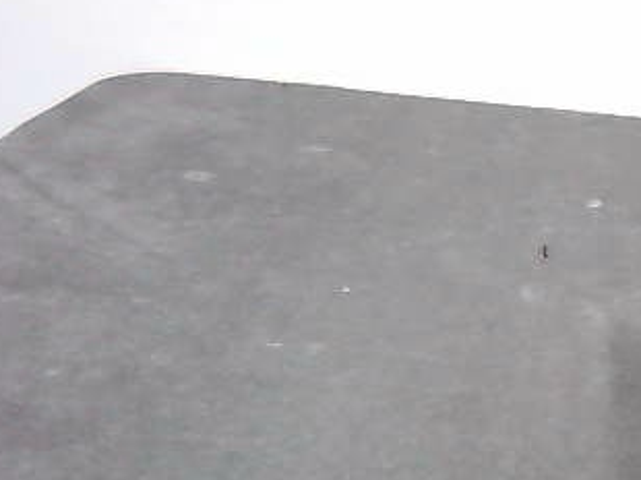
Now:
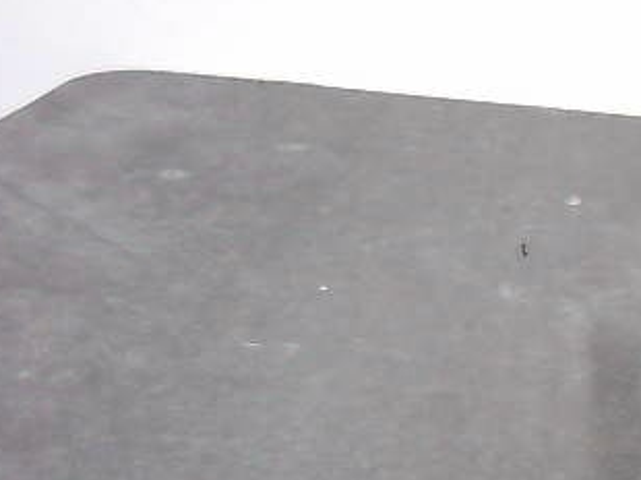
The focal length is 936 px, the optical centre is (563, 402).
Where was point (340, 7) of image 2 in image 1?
[363, 10]
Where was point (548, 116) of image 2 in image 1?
[570, 119]
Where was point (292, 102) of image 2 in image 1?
[315, 104]
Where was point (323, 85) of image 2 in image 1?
[346, 88]
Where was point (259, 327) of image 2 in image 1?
[283, 328]
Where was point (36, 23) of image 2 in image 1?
[63, 26]
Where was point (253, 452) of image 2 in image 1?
[276, 451]
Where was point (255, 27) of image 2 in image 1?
[279, 30]
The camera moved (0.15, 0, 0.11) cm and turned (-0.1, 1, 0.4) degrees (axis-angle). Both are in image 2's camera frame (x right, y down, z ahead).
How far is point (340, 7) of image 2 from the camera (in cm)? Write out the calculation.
Match in image 1: (363, 10)
Lens distortion: small
Without the rotation = (363, 10) rotated by (0.1, -1, -0.4) degrees = (343, 8)
Disparity in x = 343 − 340 = 3 px, too small to triangulate
Depth ≈ 70.9 cm
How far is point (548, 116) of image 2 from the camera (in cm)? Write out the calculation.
Match in image 1: (570, 119)
Lens distortion: small
Without the rotation = (570, 119) rotated by (0.1, -1, -0.4) degrees = (552, 117)
Disparity in x = 552 − 548 = 4 px, too small to triangulate
Depth ≈ 72.0 cm
